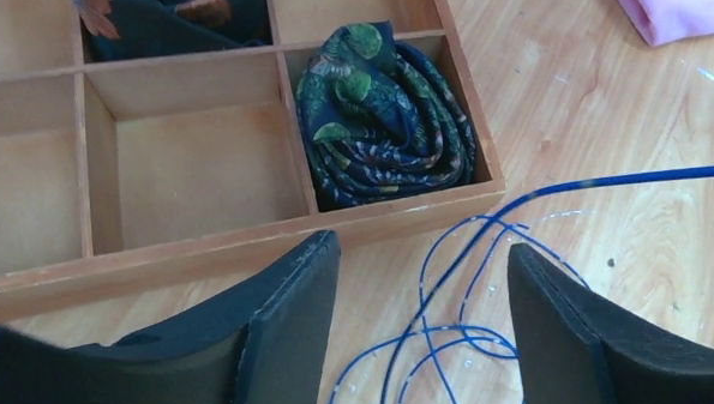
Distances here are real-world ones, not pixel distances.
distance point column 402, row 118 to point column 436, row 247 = 7.8 centimeters
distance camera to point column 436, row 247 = 27.1 centimeters
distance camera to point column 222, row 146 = 27.5 centimeters
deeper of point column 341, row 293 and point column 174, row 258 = point column 341, row 293
